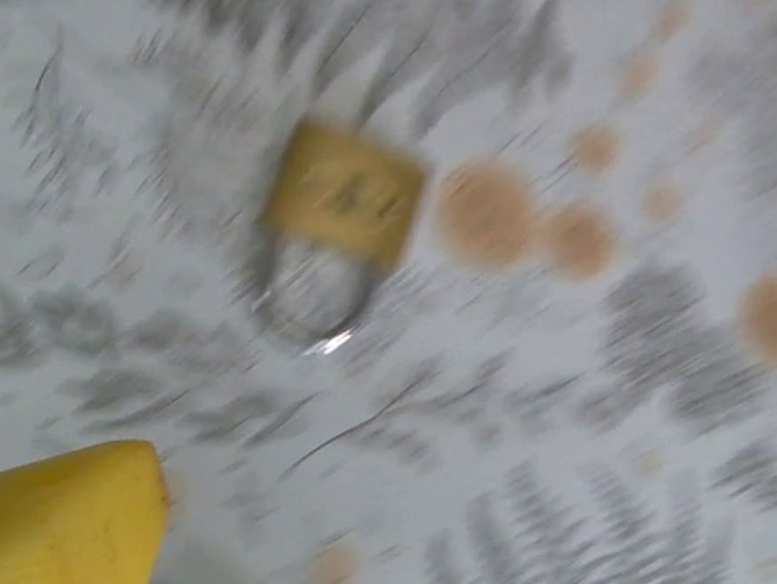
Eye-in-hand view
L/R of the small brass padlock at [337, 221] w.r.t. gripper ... left
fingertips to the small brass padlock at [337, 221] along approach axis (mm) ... 131
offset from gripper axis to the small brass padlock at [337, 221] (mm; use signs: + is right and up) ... [-47, -28]
